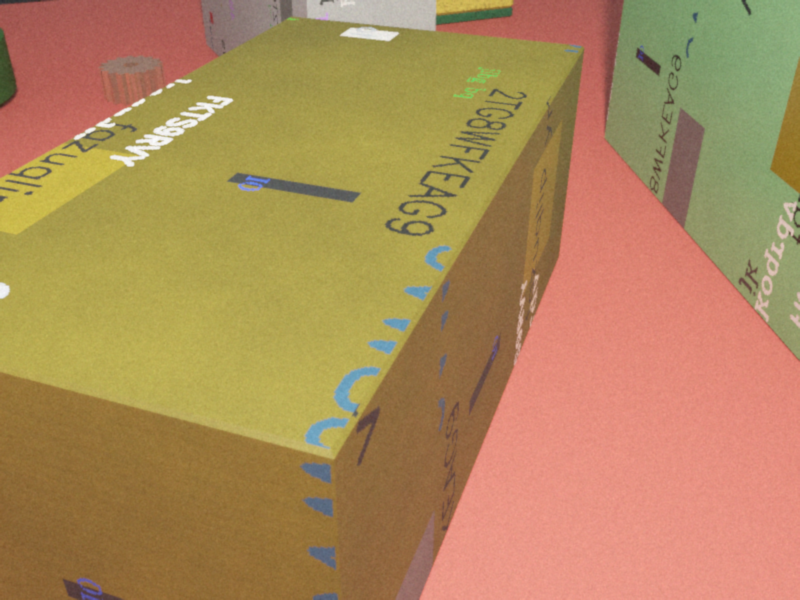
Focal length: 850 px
- How far does the camera sit from the gear at 131,79? Say it as you would aloud.
- forty-three centimetres
- how far behind the spot at 199,187, depth-wise, is the spot at 303,95? Say it as you would aloud.
- five centimetres
- What depth would a depth sensor at the camera report for the spot at 576,79? Say it as you would aloud.
- twenty-six centimetres
- Which is closer to where the photo was taken from, the spot at 537,277 or the spot at 68,434?
- the spot at 68,434
- Estimate how far from the lens the spot at 85,592 is. Say it as you would aloud.
- fifteen centimetres
- At what distance from the camera does the spot at 796,57 appear? Say it as you would aloud.
- twenty-four centimetres
